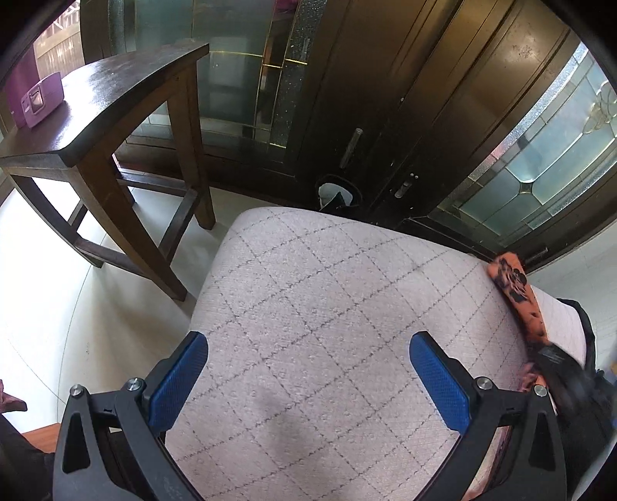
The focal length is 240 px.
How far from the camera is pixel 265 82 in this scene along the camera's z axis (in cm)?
34.5

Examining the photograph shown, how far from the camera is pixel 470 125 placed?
0.30m

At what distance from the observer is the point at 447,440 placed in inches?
4.36

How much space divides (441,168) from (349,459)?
519mm

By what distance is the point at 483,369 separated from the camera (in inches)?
5.51

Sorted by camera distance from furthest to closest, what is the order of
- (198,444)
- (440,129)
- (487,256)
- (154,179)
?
(487,256), (154,179), (440,129), (198,444)

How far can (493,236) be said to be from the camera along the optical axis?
550 mm

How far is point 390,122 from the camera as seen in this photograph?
36.0 cm

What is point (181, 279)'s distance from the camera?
0.49 meters

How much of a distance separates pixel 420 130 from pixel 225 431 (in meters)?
0.50

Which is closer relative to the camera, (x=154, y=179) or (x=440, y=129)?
(x=440, y=129)

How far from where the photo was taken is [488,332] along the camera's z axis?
0.511 ft

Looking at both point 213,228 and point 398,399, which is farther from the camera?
point 213,228

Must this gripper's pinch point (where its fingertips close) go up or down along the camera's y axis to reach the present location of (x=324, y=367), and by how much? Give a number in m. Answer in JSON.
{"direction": "down", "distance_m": 0.023}

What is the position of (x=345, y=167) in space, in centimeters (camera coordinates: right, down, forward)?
(8.5, -21.4, 48.7)

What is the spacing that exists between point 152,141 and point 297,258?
0.64 m

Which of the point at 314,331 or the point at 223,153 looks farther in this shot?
the point at 223,153

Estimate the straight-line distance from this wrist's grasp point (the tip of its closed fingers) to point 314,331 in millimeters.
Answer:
7

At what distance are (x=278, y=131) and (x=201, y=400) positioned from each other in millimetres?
499

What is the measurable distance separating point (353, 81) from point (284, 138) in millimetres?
205

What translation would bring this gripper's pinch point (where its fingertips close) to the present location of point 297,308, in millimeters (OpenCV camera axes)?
(-5, -8, 9)

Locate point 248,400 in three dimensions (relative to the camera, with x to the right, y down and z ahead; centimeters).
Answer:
(-3.3, 7.6, 11.2)

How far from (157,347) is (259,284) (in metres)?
0.43

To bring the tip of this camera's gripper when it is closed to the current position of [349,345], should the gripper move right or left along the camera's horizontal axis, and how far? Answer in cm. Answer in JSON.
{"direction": "right", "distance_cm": 2.5}

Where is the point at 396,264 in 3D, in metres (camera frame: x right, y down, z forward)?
(0.066, 0.000, 0.165)

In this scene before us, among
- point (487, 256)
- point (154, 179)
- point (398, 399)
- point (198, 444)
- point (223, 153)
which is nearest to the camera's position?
point (198, 444)

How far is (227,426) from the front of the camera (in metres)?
0.10
